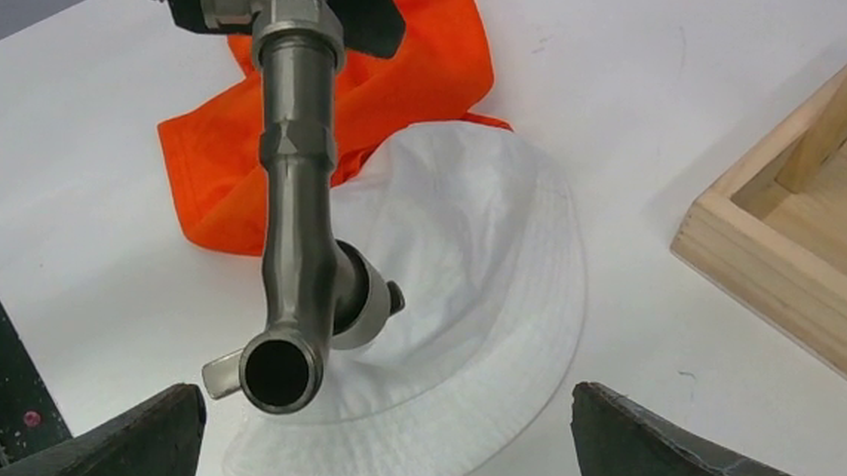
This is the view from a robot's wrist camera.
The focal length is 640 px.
The white fabric located at (453, 209) has a depth from the camera of 35.7 cm.
The lateral correction needed for the white fabric located at (453, 209) is to the right.
